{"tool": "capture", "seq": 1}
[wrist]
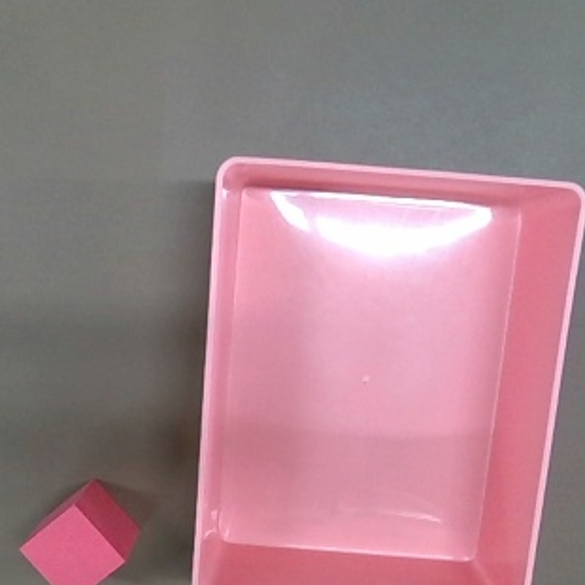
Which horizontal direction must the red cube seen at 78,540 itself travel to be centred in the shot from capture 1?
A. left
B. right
B.
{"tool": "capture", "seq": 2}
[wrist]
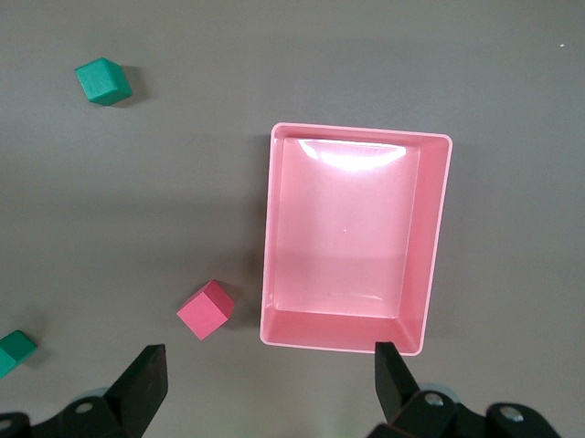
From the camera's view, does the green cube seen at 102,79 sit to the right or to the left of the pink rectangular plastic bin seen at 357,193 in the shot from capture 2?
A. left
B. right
A.
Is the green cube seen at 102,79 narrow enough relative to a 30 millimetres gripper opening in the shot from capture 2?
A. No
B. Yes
A.
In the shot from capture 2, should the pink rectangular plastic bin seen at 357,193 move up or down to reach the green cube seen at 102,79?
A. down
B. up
B.
